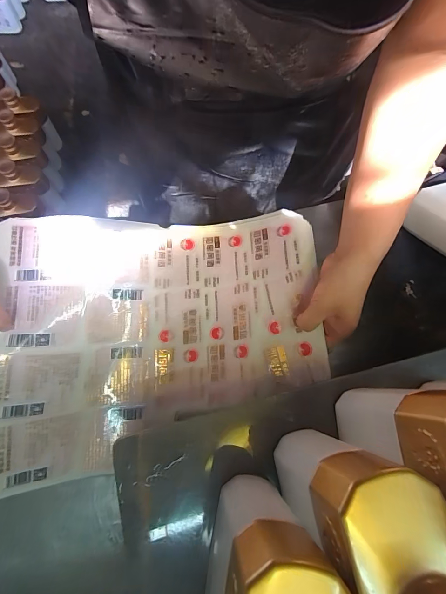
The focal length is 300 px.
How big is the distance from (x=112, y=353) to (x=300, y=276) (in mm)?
252

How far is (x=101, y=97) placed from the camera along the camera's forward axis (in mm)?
915

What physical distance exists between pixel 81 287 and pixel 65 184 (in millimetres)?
622

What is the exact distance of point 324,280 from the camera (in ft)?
1.084

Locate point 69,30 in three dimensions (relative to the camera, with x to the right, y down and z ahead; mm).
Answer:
(-505, -878, 952)

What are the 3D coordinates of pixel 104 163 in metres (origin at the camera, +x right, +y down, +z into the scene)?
(-0.353, -0.399, 0.880)

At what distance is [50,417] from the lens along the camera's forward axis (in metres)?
0.338

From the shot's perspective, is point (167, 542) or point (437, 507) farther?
point (167, 542)

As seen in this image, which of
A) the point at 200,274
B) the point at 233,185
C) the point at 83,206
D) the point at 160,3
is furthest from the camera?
the point at 83,206

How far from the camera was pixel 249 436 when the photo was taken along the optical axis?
0.279m

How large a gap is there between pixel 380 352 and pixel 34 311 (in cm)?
47.8

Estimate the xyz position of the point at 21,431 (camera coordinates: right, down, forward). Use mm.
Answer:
(-219, 146, 322)

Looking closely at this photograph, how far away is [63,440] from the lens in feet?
1.130

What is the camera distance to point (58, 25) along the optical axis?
3.349 ft

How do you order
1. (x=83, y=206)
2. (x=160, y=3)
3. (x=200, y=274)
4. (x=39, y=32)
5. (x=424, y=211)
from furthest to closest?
(x=39, y=32) > (x=83, y=206) > (x=200, y=274) > (x=424, y=211) > (x=160, y=3)

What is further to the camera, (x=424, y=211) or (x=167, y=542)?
(x=424, y=211)

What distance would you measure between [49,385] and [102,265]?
5.95 inches

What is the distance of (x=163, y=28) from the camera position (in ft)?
0.668

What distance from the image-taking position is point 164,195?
531 millimetres

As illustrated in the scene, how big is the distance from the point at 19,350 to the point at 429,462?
1.185 feet

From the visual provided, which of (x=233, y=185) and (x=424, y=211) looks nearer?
(x=424, y=211)

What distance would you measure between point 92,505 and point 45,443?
9.2 centimetres

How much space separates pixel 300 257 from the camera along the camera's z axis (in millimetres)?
380
